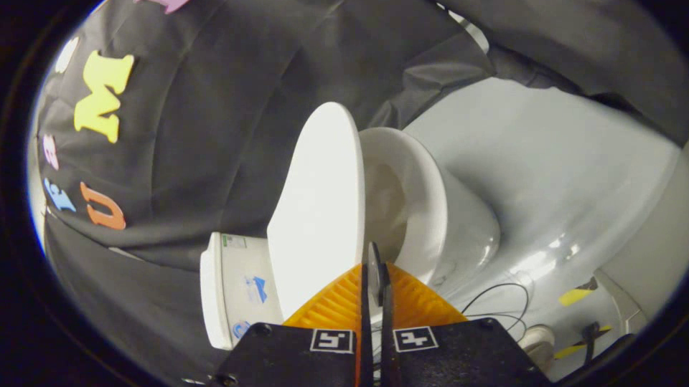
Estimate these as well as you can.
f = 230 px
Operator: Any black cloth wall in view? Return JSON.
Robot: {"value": true}
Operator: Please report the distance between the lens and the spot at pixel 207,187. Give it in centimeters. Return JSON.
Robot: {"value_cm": 76}
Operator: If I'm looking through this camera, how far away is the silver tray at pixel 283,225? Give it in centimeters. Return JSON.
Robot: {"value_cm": null}
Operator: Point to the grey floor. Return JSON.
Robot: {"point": [554, 171]}
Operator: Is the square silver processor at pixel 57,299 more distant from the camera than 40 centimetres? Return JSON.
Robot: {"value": null}
